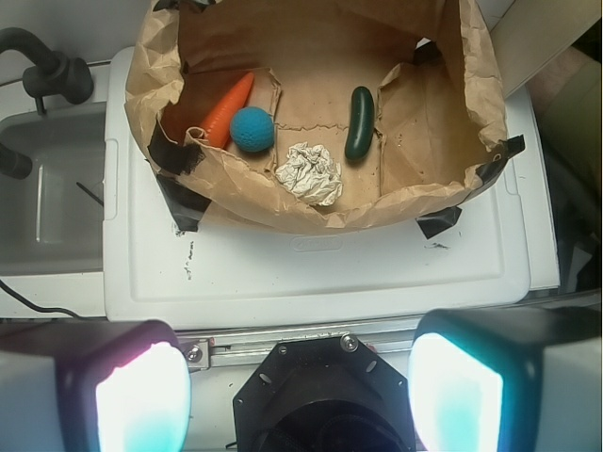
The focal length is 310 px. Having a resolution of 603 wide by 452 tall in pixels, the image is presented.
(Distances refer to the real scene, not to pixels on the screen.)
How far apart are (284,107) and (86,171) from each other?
0.223m

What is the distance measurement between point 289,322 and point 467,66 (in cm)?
24.4

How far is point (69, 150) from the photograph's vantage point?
1.080 feet

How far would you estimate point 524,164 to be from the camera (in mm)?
302

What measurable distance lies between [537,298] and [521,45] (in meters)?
0.236

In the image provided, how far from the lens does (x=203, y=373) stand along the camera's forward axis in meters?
0.290

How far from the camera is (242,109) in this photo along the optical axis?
0.917 feet

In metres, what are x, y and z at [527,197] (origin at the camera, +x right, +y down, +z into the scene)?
(0.244, -0.034, 0.300)

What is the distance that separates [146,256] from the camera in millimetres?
299

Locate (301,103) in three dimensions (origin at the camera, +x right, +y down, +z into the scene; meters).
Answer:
(0.016, -0.129, 0.312)

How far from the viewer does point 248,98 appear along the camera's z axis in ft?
1.016

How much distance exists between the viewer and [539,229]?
0.297 meters

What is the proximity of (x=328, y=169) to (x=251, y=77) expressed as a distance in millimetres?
127

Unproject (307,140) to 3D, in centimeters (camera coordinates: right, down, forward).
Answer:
(2.1, -8.9, 30.7)

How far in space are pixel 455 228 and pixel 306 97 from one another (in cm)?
19.6

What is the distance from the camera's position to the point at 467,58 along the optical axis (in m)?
0.189

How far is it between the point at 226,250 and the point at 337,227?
0.153 m

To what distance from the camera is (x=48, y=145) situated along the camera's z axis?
331 mm

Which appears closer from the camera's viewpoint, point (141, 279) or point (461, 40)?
point (461, 40)

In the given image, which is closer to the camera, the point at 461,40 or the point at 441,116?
the point at 461,40

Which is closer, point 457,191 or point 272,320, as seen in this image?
point 457,191
